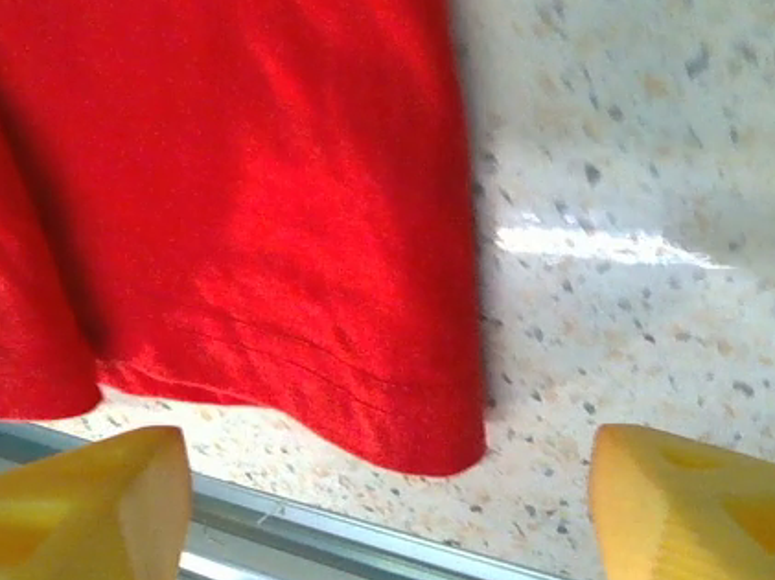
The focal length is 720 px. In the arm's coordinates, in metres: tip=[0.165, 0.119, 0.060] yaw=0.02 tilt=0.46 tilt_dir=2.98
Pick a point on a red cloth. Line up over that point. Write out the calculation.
Red cloth: at (124, 104)
Going straight down, the gripper lands at: (507, 286)
Gap right in the picture ≈ -0.079 m
Gap up in the picture ≈ 0.031 m
Picture right, in the arm's axes = (cos(yaw), sin(yaw)) = (cos(0.02), sin(0.02)) = (1.000, 0.020)
Picture up, in the arm's axes = (-sin(yaw), cos(yaw)) = (-0.020, 1.000)
Move = gap right × picture right + gap up × picture up = -0.079 × (1.000, 0.020) + 0.031 × (-0.020, 1.000) = (-0.080, 0.029) m
Target = tip + move = (0.165, 0.119) + (-0.080, 0.029) = (0.085, 0.148) m
Distance to move = √((-0.080)² + 0.029²) = 0.085 m
Lined up before the move (within 0.02 m)? 0.085 ≥ 0.02, so no
